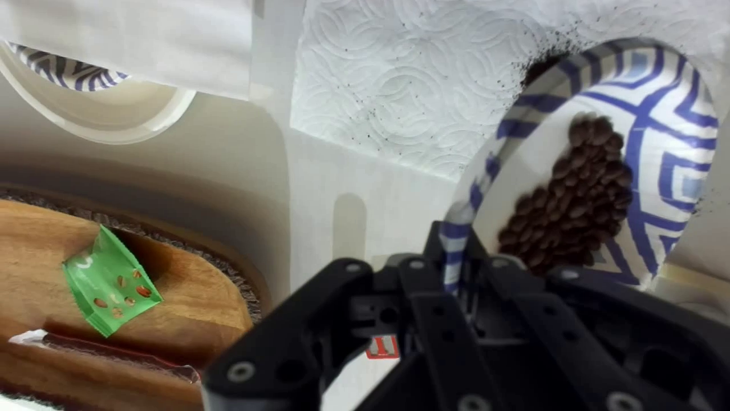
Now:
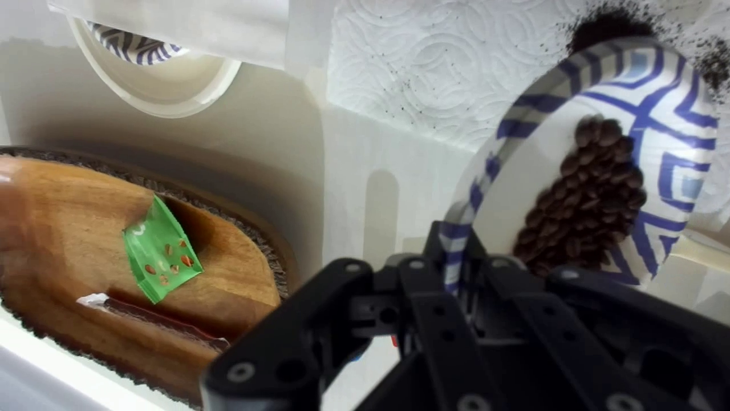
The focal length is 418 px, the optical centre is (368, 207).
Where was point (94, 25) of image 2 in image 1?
[19, 47]
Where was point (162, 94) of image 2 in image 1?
[104, 119]
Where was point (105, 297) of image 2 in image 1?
[43, 333]
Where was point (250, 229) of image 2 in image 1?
[220, 260]
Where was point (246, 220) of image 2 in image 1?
[213, 252]
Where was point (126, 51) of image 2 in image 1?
[62, 76]
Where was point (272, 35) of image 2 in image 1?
[234, 65]
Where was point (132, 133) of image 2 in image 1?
[66, 158]
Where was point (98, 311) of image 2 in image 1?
[35, 348]
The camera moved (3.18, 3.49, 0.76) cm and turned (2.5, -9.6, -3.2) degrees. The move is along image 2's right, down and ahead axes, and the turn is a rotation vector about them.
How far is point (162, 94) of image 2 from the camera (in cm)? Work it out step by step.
Match in image 1: (104, 119)
Lens distortion: small
Without the rotation = (104, 119) rotated by (-2.5, 9.6, 3.2) degrees = (199, 133)
Disparity in y = 133 - 94 = 39 px
Pixels from centre = 133 - 207 = -74 px
Depth = (focal length × move down - pixels from centre × move ahead) / disparity = (418 × 3.49 - (-74) × 0.76) / 39 = (1458.82 - (-56.24)) / 39 = 1515.06 / 39 = 38.8 cm
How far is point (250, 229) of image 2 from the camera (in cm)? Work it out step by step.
Match in image 1: (220, 260)
Lens distortion: small
Without the rotation = (220, 260) rotated by (-2.5, 9.6, 3.2) degrees = (291, 270)
Disparity in x = 291 - 250 = 41 px
Pixels from centre = 291 - 368 = -77 px
Depth = (focal length × move right - pixels from centre × move ahead) / disparity = (418 × 3.18 - (-77) × 0.76) / 41 = (1329.24 - (-58.52)) / 41 = 1387.76 / 41 = 33.8 cm
